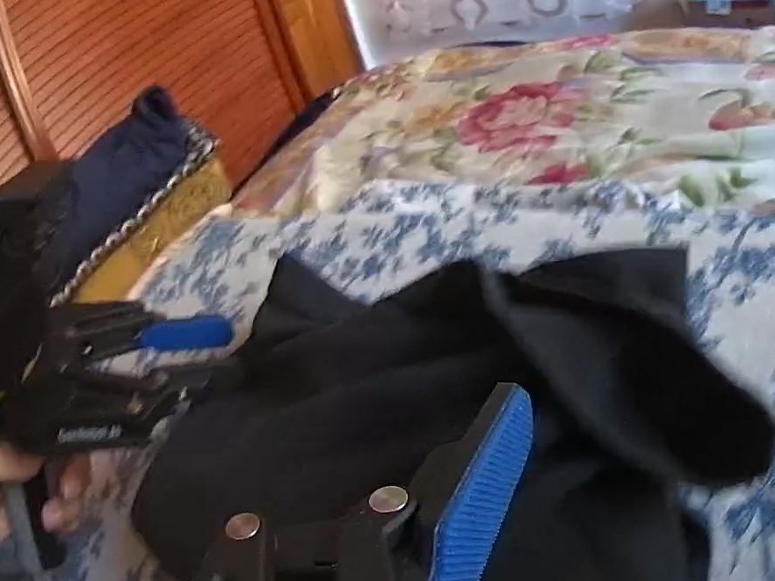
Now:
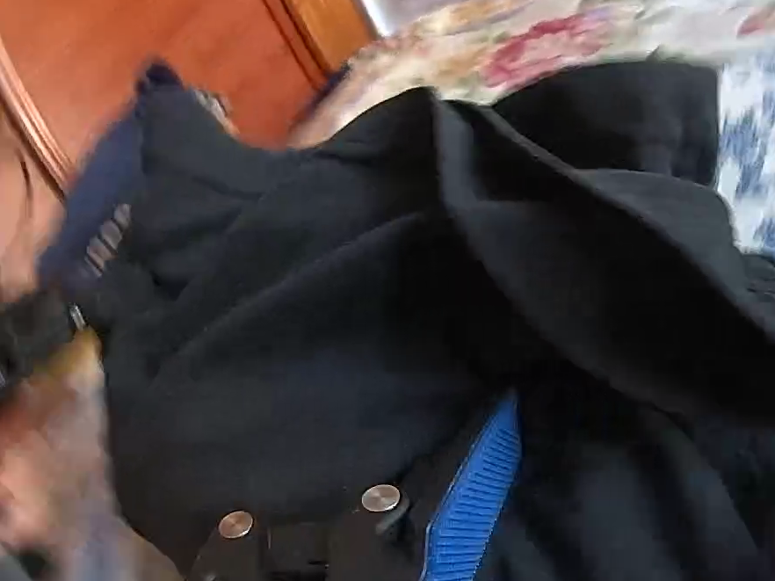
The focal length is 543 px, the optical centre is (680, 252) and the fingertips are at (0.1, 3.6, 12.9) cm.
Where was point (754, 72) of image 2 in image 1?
[711, 224]
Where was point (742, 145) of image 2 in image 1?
[689, 303]
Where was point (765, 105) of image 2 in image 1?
[717, 260]
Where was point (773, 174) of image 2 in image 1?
[715, 334]
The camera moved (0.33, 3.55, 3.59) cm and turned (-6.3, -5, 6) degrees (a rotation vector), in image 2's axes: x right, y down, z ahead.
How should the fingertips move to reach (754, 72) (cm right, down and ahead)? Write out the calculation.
In image 1: (711, 224)
Lens distortion: too large to triangulate
Depth by eye ≈ 23.8 cm
Right of the camera ≈ 3.4 cm
Down from the camera ≈ -8.3 cm
Offset = (right, down, depth) - fingertips = (3.4, -8.3, 23.8) - (0.1, 3.6, 12.9) = (3.3, -11.9, 10.9) cm
Between the fingers? no
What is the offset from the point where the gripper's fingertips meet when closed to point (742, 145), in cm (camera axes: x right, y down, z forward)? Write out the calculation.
In image 1: (689, 303)
Lens distortion: small
Without the rotation = (689, 303) rotated by (6.3, 5, -6) degrees = (739, 240)
Parallax in y = 240 - 145 = 95 px
Pixels from centre = 240 - 252 = -12 px
Depth = (focal length × move down - pixels from centre × move ahead) / parallax = (543 × 3.55 - (-12) × 3.59) / 95 = (1927.65 - (-43.08)) / 95 = 1970.73 / 95 = 20.7 cm
Right of the camera = (x - centre x) × depth / focal length = (742 - 680) × 20.7 / 543 = 2.4 cm
Down from the camera = (y - centre y) × depth / focal length = (145 - 252) × 20.7 / 543 = -4.1 cm
Offset = (right, down, depth) - fingertips = (2.4, -4.1, 20.7) - (0.1, 3.6, 12.9) = (2.3, -7.7, 7.8) cm
Between the fingers? no
